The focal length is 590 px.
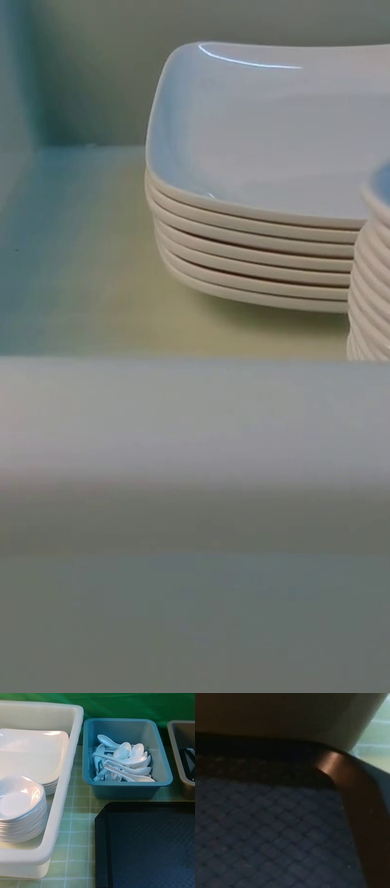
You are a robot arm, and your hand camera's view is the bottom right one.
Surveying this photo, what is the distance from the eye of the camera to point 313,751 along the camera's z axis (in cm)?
40.9

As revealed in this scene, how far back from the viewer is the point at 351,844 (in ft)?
1.15

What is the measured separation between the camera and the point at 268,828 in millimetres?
349

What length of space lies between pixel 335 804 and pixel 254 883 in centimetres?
9.0

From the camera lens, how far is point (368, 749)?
1.475ft

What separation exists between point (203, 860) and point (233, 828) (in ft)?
0.10

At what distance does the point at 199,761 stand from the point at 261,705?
56 mm

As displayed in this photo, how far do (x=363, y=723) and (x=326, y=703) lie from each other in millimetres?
35

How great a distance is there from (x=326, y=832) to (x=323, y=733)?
3.56 inches

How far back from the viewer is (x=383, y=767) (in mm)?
433

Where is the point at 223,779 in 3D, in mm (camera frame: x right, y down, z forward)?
(-45, -7, 379)

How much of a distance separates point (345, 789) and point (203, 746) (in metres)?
0.10

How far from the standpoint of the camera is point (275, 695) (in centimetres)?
38.5

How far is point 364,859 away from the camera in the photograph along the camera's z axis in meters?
0.34

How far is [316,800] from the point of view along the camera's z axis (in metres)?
0.38

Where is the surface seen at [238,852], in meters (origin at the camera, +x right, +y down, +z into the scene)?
(-0.030, 0.034, 0.328)

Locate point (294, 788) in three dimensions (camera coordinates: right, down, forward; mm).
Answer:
(1, -1, 384)

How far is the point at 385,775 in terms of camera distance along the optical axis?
376 mm
